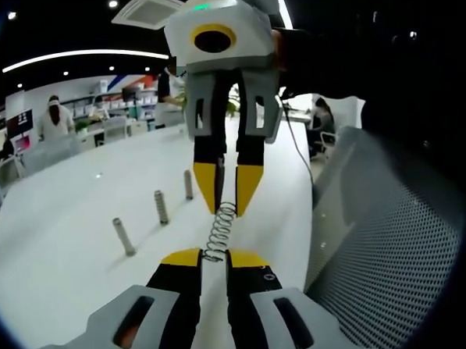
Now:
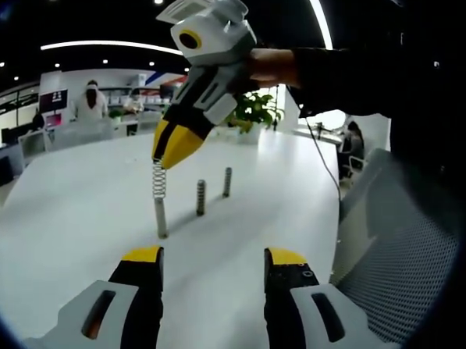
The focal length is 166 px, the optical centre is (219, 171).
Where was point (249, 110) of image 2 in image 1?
hidden
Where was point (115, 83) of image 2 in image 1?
[78, 94]
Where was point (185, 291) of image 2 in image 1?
hidden
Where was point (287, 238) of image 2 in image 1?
[257, 235]
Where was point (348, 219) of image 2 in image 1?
[323, 201]
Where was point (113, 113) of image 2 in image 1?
[79, 125]
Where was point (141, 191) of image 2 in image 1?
[108, 207]
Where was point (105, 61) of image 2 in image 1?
[66, 73]
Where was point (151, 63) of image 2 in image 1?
[111, 68]
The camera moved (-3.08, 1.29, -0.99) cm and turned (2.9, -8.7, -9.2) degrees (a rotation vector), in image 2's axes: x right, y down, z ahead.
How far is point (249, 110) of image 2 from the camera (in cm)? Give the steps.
In image 1: hidden, so can't triangulate
Depth ≈ 85.4 cm
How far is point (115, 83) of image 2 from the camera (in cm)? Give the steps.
In image 1: (78, 94)
Lens distortion: too large to triangulate
Depth ≈ 344.9 cm
